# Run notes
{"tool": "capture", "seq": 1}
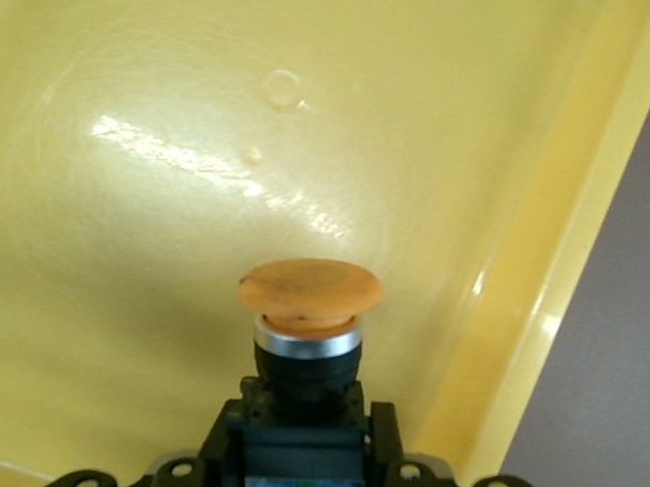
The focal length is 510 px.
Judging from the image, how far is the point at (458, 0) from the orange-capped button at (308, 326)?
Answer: roughly 0.157 metres
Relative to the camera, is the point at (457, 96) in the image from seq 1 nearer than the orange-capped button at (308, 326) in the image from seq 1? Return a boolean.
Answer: false
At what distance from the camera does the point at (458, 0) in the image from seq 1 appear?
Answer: roughly 0.212 metres
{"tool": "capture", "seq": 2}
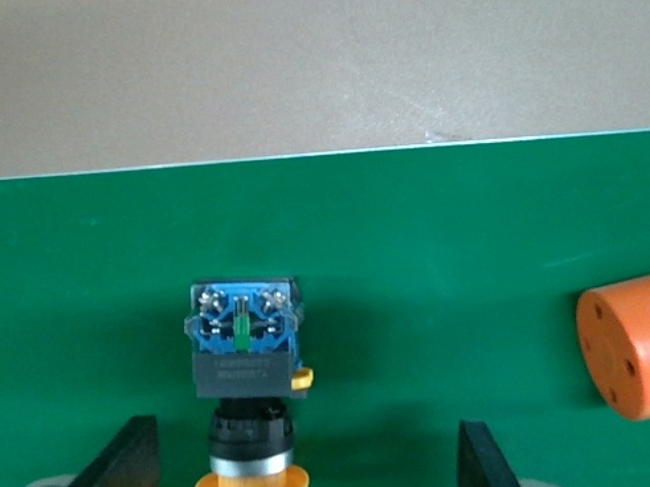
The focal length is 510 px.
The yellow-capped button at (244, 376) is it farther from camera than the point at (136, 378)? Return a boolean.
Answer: false
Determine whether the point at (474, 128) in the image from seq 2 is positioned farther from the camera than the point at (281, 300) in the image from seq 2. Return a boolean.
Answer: true
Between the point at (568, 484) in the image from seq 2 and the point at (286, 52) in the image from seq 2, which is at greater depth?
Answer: the point at (286, 52) in the image from seq 2
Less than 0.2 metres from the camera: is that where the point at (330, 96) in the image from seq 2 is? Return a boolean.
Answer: false
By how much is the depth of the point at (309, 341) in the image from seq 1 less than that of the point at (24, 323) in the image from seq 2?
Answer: 0.061 metres
